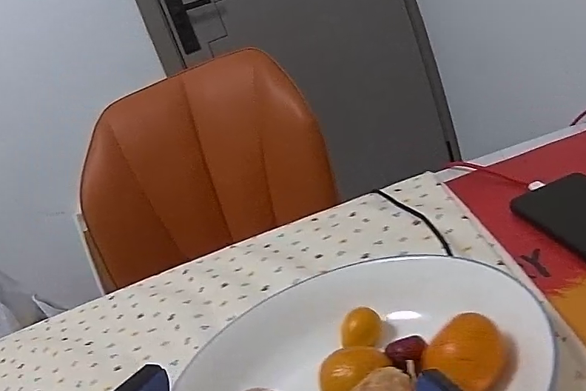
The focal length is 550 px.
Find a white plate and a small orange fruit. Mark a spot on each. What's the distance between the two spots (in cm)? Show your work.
White plate: pixel (280, 342), depth ~ 34.8 cm
Small orange fruit: pixel (345, 365), depth ~ 27.3 cm
Difference in the image plane ~ 3.4 cm
Depth difference = 34.8 - 27.3 = 7.5 cm
Distance = sqrt(difference in the image plane**2 + depth difference**2) = sqrt(3.4**2 + 7.5**2) = 8.2 cm
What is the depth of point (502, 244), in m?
0.40
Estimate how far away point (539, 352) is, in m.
0.23
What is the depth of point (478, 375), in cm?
24.6
